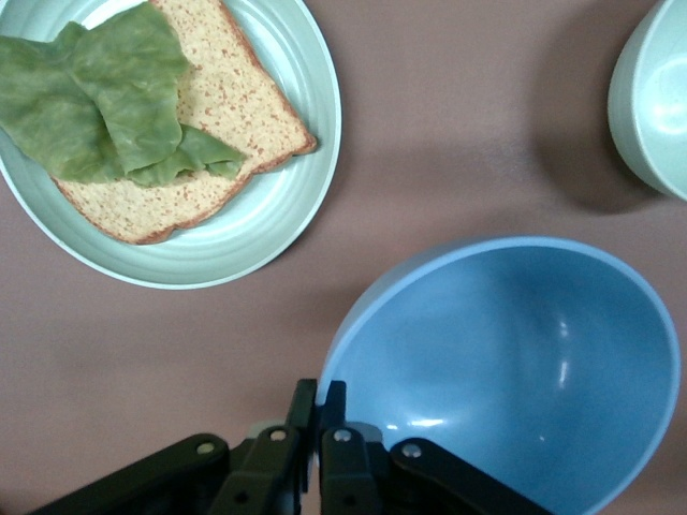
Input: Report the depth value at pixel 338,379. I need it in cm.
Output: 17.3 centimeters
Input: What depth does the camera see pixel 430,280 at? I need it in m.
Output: 0.177 meters
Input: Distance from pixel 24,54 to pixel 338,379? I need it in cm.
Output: 22.9 centimeters
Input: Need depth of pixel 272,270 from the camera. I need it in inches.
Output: 11.1 inches
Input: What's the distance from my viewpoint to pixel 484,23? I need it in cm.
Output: 25.1 centimeters
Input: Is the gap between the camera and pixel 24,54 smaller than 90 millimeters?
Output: nope
